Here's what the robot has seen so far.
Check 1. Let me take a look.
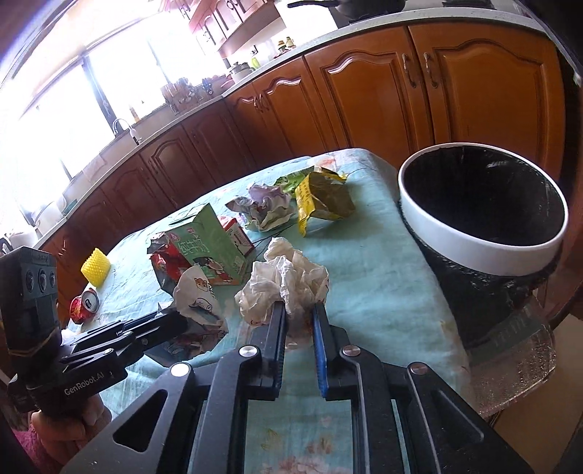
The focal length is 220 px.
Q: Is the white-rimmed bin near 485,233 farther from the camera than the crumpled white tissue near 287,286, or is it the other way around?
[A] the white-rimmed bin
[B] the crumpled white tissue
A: [A] the white-rimmed bin
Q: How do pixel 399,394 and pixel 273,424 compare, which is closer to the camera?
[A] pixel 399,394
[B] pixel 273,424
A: [A] pixel 399,394
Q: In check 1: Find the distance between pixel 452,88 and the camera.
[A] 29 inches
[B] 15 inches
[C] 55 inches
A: [B] 15 inches
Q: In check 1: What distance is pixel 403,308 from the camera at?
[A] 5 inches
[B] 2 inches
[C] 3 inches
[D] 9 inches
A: [A] 5 inches
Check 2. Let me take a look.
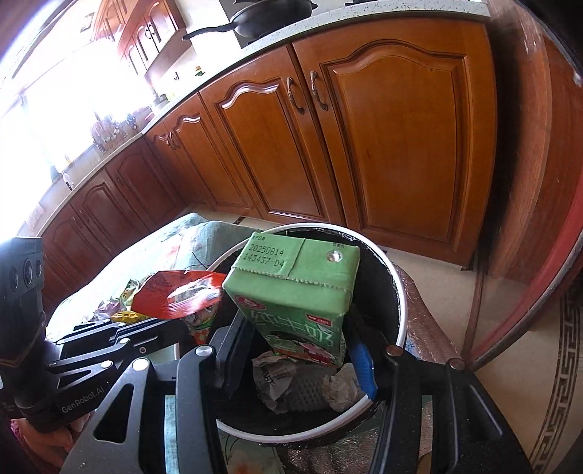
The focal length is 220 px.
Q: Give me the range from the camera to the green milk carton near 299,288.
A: 3 inches
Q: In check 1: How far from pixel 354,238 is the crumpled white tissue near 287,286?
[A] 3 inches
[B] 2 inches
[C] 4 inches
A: [C] 4 inches
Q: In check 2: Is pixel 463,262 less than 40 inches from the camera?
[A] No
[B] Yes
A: [B] Yes
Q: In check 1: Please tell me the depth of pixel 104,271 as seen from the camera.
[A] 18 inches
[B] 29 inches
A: [A] 18 inches
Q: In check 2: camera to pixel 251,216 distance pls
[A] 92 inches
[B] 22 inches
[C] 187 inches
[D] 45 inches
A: [D] 45 inches
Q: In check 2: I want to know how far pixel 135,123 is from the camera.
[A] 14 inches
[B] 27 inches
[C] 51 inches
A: [C] 51 inches
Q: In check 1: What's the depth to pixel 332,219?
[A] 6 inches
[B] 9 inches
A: [B] 9 inches
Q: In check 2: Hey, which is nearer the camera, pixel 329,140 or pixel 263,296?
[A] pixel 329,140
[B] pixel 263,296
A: [B] pixel 263,296
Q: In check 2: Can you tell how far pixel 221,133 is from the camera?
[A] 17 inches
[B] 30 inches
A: [B] 30 inches
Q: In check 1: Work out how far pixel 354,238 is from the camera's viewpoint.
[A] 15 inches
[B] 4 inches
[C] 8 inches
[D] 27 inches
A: [C] 8 inches
